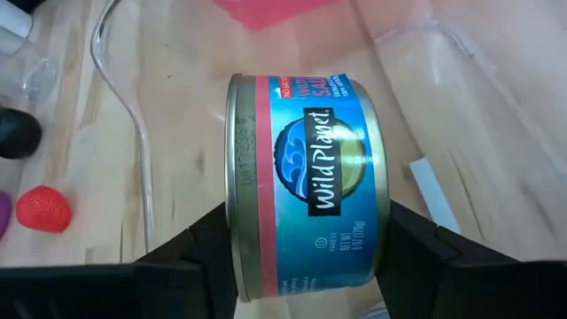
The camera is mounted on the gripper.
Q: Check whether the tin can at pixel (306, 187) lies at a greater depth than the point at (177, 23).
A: No
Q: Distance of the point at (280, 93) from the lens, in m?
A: About 0.087 m
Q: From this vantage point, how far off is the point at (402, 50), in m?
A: About 0.179 m
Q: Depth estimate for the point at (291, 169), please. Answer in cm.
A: About 7.7 cm
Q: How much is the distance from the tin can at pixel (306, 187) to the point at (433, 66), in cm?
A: About 13.7 cm
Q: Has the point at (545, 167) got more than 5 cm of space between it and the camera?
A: Yes
